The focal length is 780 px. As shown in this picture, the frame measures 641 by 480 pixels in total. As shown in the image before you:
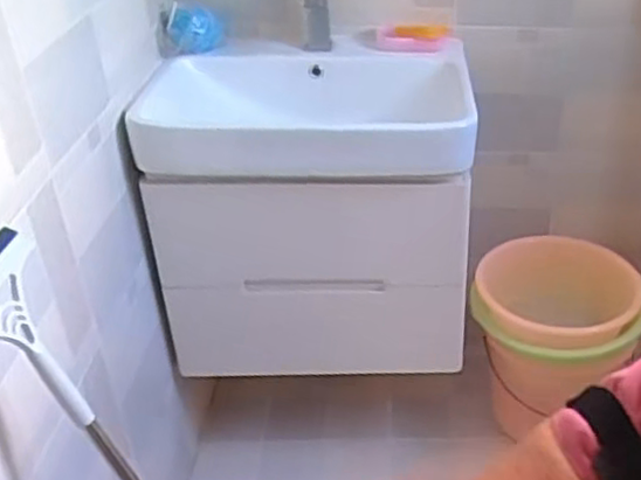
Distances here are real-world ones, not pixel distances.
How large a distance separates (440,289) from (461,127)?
385 millimetres

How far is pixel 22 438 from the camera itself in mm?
1116

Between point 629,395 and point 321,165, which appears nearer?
point 629,395

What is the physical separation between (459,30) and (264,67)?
0.460 meters

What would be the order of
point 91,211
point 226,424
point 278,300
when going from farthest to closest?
point 226,424, point 278,300, point 91,211

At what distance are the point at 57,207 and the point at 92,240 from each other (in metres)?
0.127

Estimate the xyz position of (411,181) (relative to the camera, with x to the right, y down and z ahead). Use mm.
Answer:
(172, -108, 1440)

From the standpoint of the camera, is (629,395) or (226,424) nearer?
(629,395)

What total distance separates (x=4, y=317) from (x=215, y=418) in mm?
982

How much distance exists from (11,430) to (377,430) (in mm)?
973

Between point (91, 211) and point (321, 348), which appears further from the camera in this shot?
point (321, 348)

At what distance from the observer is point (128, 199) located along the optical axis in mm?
1508

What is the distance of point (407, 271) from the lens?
1.589 m

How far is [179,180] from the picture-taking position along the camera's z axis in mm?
1479

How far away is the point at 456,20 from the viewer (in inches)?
69.49

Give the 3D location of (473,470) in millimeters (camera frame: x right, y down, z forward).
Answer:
(362, 546, 1795)

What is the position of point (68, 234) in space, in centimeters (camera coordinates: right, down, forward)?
(-36.7, -0.8, 124.0)

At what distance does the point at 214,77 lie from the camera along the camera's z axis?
1730mm

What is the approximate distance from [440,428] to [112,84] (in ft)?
3.400

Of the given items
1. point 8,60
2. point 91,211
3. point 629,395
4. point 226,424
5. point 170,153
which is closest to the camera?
point 629,395

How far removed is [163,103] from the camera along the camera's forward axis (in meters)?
1.751

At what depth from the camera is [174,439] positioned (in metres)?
1.910

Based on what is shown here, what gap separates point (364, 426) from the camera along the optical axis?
73.27 inches
